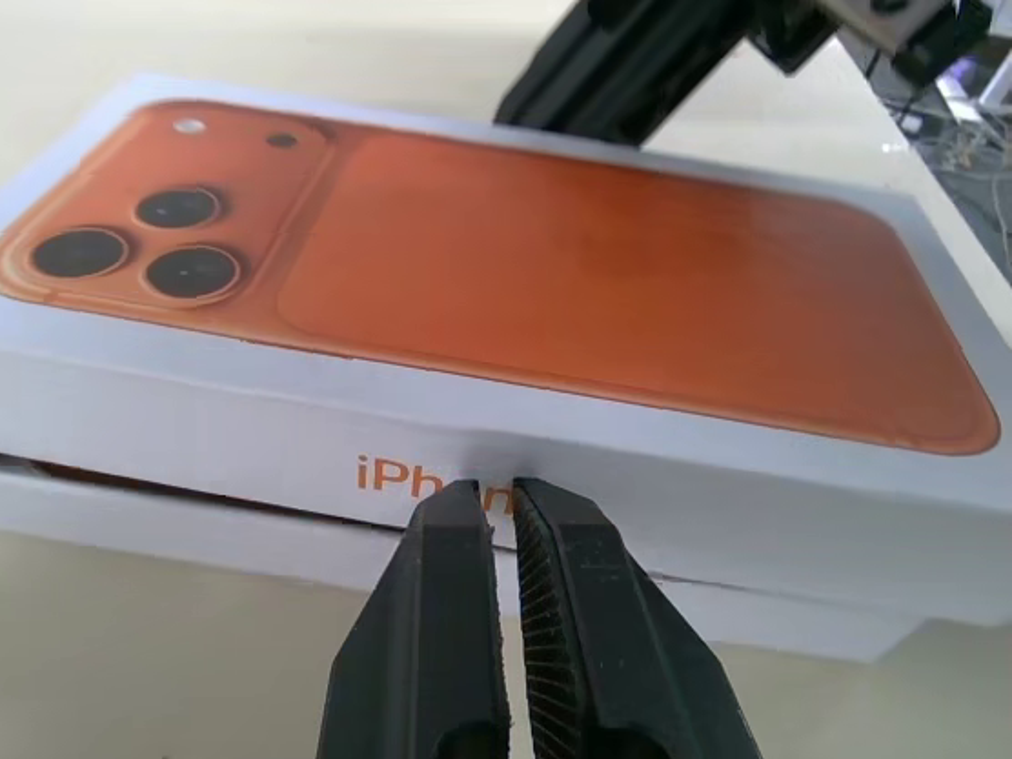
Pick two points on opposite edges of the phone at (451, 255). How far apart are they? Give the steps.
True span ≈ 16.0 cm
Edges: (52, 190), (954, 338)
Span in pixels = √((954 − 52)² + (338 − 190)²) = 914 px
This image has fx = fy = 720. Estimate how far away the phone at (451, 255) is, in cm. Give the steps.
Distance = focal length × true span ÷ span in pixels = 720 × 16.0 ÷ 914 = 12.6 cm
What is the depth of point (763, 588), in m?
0.12
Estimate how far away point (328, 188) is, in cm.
13.4
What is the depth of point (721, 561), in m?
0.11
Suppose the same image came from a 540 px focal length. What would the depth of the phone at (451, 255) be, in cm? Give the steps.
Distance = focal length × true span ÷ span in pixels = 540 × 16.0 ÷ 914 = 9.5 cm
